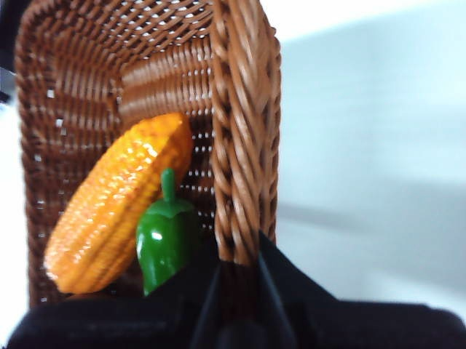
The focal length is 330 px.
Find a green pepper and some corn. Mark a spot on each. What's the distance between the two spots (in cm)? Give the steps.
Green pepper: pixel (166, 236), depth: about 15.3 cm
Corn: pixel (116, 208), depth: about 16.8 cm
Difference across the image: about 3.1 cm
Depth difference = 16.8 - 15.3 = 1.5 cm
Distance = sqrt(difference across the image^2 + depth difference^2) = sqrt(3.1^2 + 1.5^2) = 3.4 cm
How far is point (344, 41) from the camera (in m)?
0.290
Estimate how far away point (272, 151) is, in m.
0.136
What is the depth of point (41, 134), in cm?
21.7
